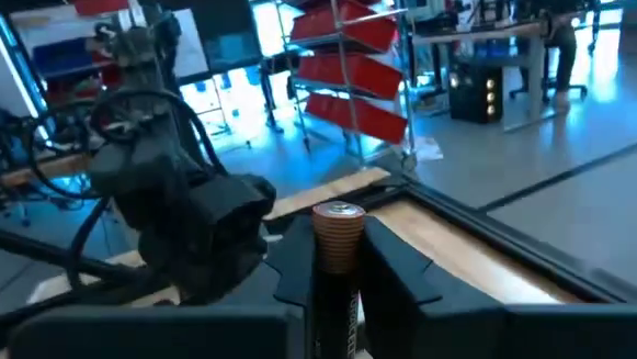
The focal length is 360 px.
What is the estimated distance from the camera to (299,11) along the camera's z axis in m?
3.233

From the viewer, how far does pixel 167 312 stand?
3.4 cm

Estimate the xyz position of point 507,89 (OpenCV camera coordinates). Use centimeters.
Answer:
(178.7, -85.3, 339.0)

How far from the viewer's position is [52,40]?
333.8 cm

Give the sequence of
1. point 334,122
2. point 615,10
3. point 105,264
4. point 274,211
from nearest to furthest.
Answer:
point 105,264 → point 274,211 → point 334,122 → point 615,10

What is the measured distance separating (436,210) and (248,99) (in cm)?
405.7

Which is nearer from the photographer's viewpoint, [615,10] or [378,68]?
[378,68]

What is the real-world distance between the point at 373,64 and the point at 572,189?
1412 millimetres

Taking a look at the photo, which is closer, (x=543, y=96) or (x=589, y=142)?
(x=589, y=142)

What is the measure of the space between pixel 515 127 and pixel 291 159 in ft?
6.582

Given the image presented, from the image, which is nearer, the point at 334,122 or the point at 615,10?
the point at 334,122

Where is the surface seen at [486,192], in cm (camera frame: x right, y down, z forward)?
(102.8, 8.0, 220.3)

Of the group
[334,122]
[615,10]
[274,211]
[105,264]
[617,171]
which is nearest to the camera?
[105,264]

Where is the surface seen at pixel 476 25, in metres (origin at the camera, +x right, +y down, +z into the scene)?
(1.427, -1.389, 3.218)

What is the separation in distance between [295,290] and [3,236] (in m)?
0.631

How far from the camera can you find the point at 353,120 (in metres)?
2.653

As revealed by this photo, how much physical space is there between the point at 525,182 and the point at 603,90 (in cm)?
213.3

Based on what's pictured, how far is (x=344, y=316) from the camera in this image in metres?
0.096

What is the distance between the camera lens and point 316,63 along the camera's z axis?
9.468ft

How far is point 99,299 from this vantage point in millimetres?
566

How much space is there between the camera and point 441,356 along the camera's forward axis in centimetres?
5.2

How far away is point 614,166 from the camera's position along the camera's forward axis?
219.8 centimetres

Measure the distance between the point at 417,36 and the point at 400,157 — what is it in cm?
146.4
